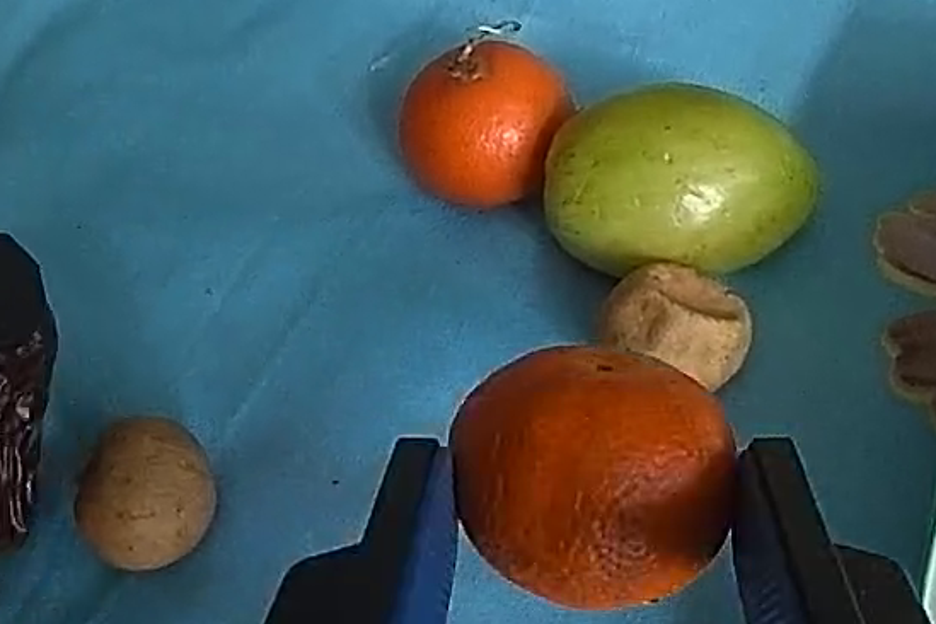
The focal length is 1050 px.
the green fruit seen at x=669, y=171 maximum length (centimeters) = 5.1
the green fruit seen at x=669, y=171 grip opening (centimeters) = 3.3
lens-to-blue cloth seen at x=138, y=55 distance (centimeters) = 25.1
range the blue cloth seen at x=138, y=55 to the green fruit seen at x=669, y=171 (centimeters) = 15.0
